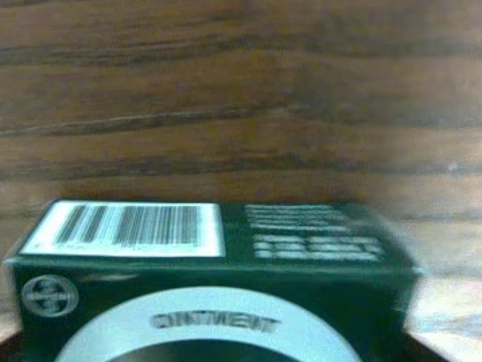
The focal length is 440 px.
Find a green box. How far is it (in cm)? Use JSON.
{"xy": [213, 312], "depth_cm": 6.7}
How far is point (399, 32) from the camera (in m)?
0.08
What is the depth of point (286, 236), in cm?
7.6
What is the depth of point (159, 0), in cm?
7.8
